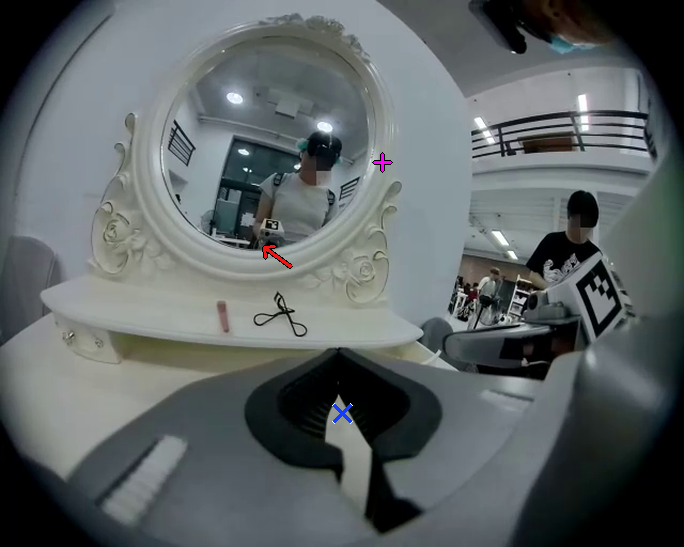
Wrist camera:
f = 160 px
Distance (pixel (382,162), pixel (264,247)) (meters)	0.310
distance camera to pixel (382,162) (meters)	0.318
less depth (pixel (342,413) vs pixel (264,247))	pixel (342,413)
